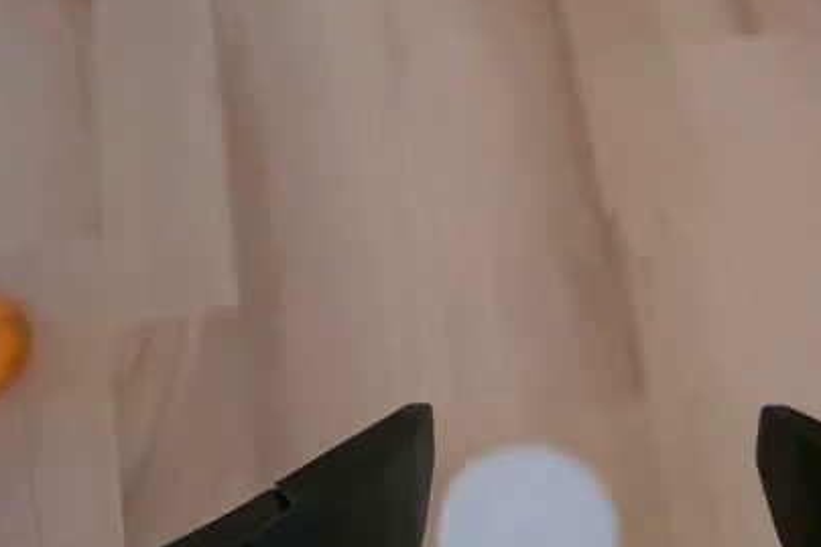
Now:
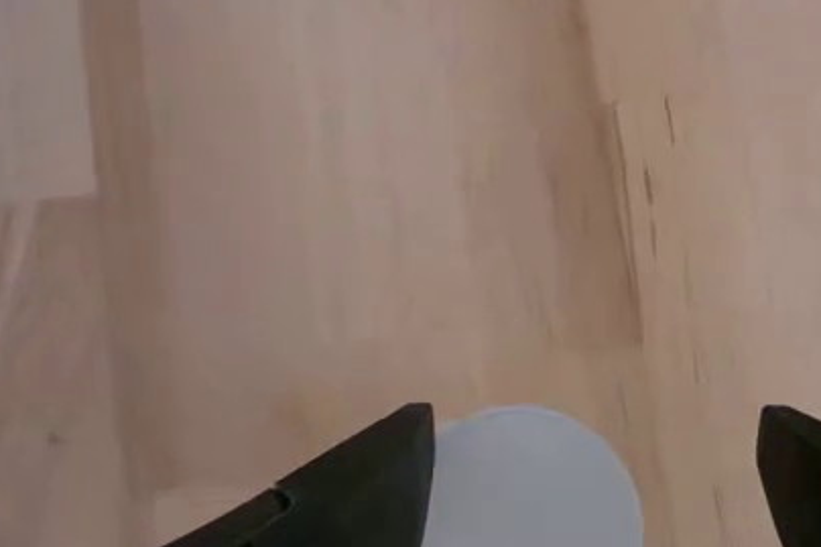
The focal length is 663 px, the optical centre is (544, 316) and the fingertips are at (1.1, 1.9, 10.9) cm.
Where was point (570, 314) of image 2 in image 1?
[585, 379]
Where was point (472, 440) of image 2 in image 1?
[500, 474]
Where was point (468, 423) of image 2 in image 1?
[497, 463]
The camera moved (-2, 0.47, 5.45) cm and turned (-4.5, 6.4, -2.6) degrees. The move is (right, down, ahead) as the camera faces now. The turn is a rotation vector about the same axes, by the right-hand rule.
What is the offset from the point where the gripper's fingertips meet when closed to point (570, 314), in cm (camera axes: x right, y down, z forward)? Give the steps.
In image 1: (585, 379)
Lens distortion: small
Without the rotation = (585, 379) rotated by (4.5, -6.4, 2.6) degrees = (509, 327)
Disparity in x = 509 - 570 = -61 px
Pixels from centre = 509 - 544 = -35 px
Depth = (focal length * move right - pixels from centre * move ahead) / disparity = (663 * (-2) - (-35) * 5.45) / (-61) = (-1326 - (-190.75)) / (-61) = -1135.25 / (-61) = 18.6 cm
Right of the camera = (x - centre x) * depth / focal length = (570 - 544) * 18.6 / 663 = 0.7 cm
Down from the camera = (y - centre y) * depth / focal length = (314 - 316) * 18.6 / 663 = -0.1 cm
From the fingertips = (right, down, depth) - fingertips = (0.7, -0.1, 18.6) - (1.1, 1.9, 10.9) = (-0.4, -2.0, 7.7) cm
If I closed now, would that point be between the fingertips? no
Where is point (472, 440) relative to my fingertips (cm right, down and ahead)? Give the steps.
In image 1: (500, 474)
Lens distortion: small
Without the rotation = (500, 474) rotated by (4.5, -6.4, 2.6) degrees = (420, 418)
Disparity in x = 420 - 472 = -52 px
Pixels from centre = 420 - 544 = -124 px
Depth = (focal length * move right - pixels from centre * move ahead) / disparity = (663 * (-2) - (-124) * 5.45) / (-52) = (-1326 - (-675.8)) / (-52) = -650.2 / (-52) = 12.5 cm
Right of the camera = (x - centre x) * depth / focal length = (472 - 544) * 12.5 / 663 = -1.4 cm
Down from the camera = (y - centre y) * depth / focal length = (440 - 316) * 12.5 / 663 = 2.3 cm
From the fingertips = (right, down, depth) - fingertips = (-1.4, 2.3, 12.5) - (1.1, 1.9, 10.9) = (-2.5, 0.4, 1.6) cm
If I closed now, would that point be between the fingertips? maybe
